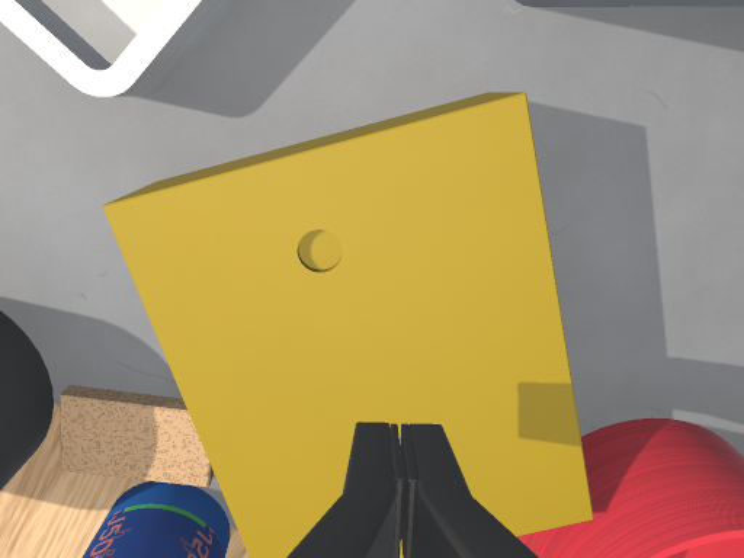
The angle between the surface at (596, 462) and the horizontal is 89°.
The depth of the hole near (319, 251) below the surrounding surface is 0.3 centimetres.
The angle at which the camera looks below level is 71°.
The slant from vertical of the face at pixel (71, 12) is 90°.
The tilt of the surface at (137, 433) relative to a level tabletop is 0°.
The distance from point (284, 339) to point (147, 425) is 9.0 centimetres.
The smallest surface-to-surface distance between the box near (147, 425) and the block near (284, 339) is 0.8 centimetres.
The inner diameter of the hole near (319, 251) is 1.3 centimetres.
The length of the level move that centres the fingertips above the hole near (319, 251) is 4.6 centimetres.
